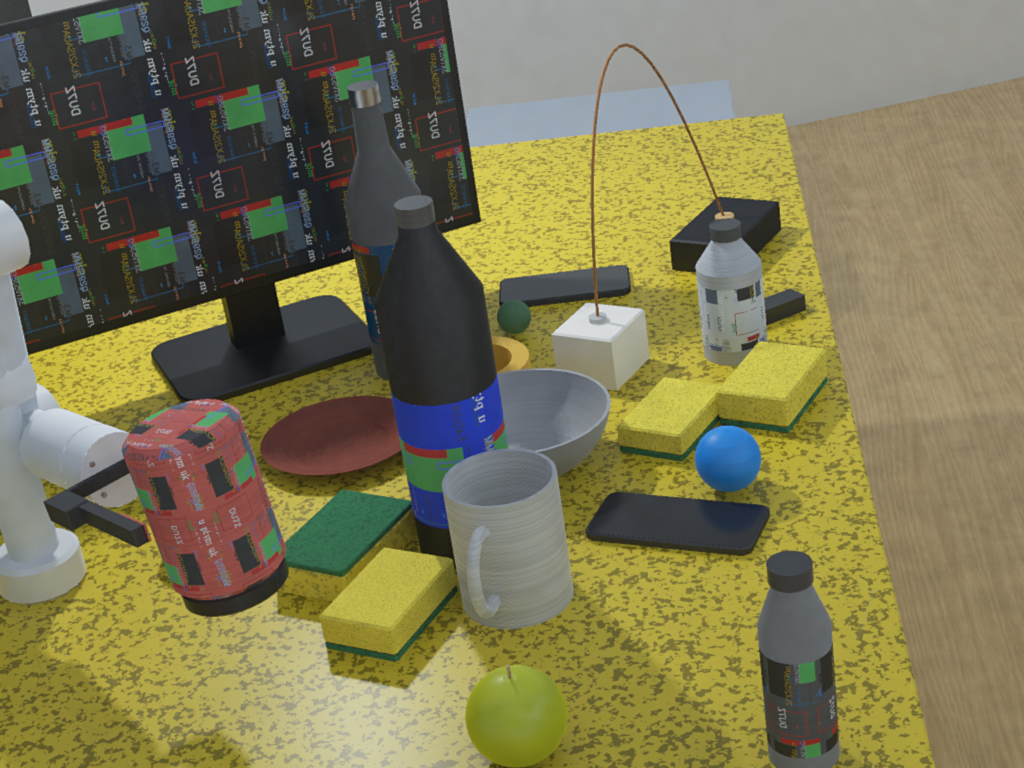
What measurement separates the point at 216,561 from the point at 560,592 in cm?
29.0

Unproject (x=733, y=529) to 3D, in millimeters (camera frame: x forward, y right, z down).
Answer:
(1488, 182, 120)

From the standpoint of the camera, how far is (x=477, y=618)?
1.43 metres

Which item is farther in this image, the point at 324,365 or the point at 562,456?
the point at 324,365

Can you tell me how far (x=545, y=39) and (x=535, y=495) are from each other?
2.85m

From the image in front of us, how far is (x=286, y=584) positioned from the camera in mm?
1502

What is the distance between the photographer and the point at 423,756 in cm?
129.2

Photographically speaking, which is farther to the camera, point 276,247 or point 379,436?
point 276,247

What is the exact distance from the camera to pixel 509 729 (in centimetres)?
123.0

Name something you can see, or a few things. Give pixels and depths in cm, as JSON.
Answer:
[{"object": "bottle", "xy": [797, 667], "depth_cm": 117.8}]

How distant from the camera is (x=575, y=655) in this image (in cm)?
137.6

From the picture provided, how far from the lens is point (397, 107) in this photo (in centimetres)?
189.5

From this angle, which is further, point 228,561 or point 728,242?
point 728,242

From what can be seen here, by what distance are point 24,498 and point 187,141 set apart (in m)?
0.46

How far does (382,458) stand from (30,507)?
1.049ft

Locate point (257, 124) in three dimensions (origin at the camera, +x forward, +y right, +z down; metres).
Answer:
(1.839, -0.259, -0.264)

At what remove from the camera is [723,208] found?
2.03 metres

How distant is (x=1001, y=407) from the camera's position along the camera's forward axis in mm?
2993
